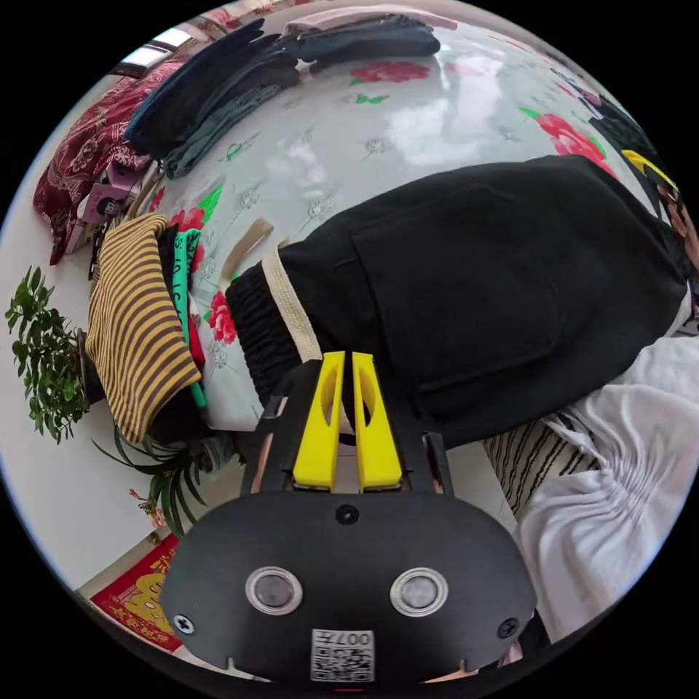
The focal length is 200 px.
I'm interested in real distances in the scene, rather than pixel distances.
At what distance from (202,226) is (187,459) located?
100.3cm

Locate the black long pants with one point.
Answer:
[466,291]

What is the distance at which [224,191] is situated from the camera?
22.4 cm

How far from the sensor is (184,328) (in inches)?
9.13

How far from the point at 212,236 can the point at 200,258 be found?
0.04m

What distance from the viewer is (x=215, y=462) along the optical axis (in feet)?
2.50

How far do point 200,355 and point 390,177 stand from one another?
0.34m

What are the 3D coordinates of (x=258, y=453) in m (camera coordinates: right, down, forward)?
(-0.034, 0.036, 0.066)

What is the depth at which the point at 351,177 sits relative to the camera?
0.18 meters

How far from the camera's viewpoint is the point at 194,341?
250 millimetres

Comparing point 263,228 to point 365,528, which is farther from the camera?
point 263,228

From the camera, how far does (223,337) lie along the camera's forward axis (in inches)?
9.84

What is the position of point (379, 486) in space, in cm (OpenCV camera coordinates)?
(0.9, 4.4, 6.0)

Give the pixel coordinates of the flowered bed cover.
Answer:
(364, 145)

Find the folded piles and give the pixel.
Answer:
[240,87]

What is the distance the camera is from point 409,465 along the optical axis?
6.4cm

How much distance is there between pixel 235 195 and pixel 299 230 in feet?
0.49

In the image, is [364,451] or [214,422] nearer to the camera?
[364,451]

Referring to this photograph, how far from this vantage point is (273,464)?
6.2 cm

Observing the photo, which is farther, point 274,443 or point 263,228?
point 263,228
